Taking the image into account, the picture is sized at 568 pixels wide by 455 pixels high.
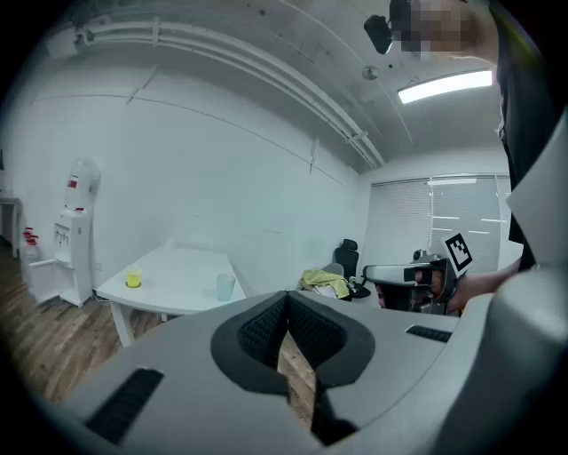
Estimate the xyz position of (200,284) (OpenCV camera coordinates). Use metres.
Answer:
(-0.384, 0.265, 0.525)

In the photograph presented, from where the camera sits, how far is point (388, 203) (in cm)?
196.1

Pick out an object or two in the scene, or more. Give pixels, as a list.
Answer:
- see-through cup (226,286)

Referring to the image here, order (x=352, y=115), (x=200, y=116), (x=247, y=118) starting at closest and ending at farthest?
(x=200, y=116) → (x=247, y=118) → (x=352, y=115)

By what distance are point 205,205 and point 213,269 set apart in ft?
2.258

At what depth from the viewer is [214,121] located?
108.5 centimetres

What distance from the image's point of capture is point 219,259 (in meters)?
1.011

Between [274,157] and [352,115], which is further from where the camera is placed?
[352,115]

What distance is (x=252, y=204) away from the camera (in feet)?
4.603

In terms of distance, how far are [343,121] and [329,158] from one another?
623 mm

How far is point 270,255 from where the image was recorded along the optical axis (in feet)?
5.105

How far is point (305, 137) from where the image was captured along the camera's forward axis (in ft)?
5.667

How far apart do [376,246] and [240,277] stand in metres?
2.177

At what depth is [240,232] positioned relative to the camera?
135.7 centimetres

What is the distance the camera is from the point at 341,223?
2.242 m

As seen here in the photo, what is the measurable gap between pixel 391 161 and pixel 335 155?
3.693 feet

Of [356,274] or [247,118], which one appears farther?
[356,274]

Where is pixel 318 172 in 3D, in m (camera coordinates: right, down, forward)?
(0.503, -0.804, 1.880)
